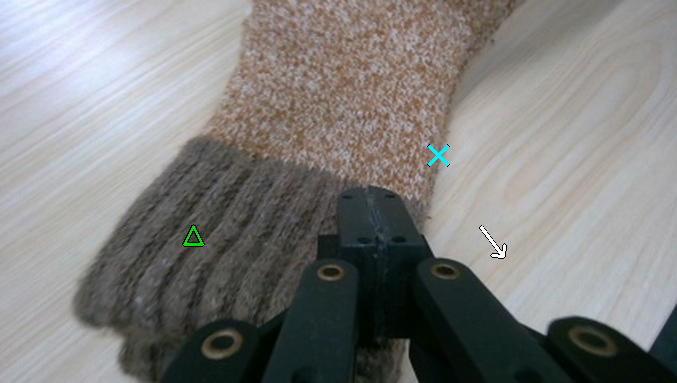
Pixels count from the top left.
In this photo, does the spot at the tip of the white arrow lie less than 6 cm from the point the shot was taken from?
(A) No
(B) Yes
A
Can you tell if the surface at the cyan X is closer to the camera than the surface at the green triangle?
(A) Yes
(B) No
B
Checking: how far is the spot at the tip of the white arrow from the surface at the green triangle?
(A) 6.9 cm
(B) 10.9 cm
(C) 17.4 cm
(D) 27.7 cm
B
